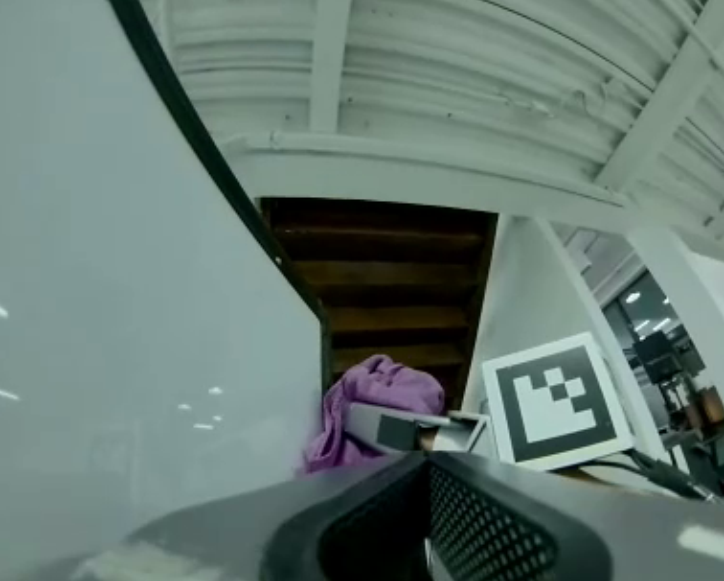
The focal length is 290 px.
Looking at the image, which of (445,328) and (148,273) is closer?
(148,273)

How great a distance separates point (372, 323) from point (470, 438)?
1.516 m

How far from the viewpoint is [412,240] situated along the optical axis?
5.001 ft

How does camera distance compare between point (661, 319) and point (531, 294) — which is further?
point (661, 319)

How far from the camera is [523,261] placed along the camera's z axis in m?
1.454

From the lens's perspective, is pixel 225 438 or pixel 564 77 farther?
pixel 564 77

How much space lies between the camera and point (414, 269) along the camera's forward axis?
5.359 feet

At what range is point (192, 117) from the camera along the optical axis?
0.138m

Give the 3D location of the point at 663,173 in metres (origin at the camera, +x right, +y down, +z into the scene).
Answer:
(2.065, -0.883, 1.308)

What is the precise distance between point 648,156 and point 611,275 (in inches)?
248.18

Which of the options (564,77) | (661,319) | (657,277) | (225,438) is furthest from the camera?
(661,319)

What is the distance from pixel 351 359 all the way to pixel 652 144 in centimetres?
214.7

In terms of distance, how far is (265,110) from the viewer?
3.791ft

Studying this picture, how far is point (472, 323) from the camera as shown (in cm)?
169.7

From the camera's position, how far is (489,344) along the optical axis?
1.808m

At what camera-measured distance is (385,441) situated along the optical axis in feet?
0.579

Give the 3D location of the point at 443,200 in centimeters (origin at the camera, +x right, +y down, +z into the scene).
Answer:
(36.7, -42.3, 128.0)

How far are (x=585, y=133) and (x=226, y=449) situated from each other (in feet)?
6.244

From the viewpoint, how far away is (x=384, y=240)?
4.968ft

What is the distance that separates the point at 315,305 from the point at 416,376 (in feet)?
0.379

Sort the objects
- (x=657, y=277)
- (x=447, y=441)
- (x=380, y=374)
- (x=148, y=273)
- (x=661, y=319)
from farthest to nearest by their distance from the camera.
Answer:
(x=661, y=319), (x=657, y=277), (x=380, y=374), (x=447, y=441), (x=148, y=273)

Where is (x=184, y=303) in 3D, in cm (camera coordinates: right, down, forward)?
(-7.7, 0.5, 12.0)

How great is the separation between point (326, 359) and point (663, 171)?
251.5cm
